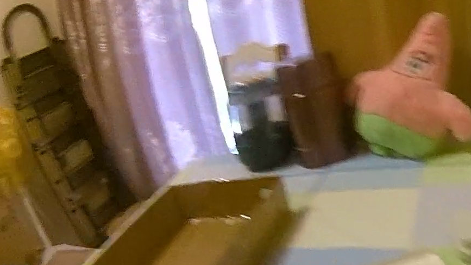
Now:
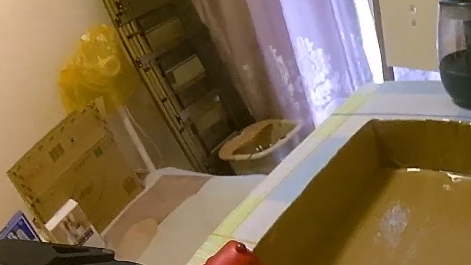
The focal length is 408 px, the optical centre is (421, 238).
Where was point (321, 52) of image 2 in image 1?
[188, 133]
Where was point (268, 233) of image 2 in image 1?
[97, 257]
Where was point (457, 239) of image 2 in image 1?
[211, 257]
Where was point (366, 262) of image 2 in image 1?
out of view
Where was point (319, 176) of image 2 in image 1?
[132, 224]
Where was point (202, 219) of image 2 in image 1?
out of view
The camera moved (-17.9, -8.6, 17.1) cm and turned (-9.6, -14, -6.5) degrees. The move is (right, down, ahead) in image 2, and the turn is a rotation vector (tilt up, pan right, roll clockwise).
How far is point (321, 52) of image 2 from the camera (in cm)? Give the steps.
Match in image 1: (188, 133)
Lens distortion: too large to triangulate
Depth by eye ≈ 158.9 cm
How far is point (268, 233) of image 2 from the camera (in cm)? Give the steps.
Match in image 1: (97, 257)
Lens distortion: too large to triangulate
Depth by eye ≈ 30.7 cm
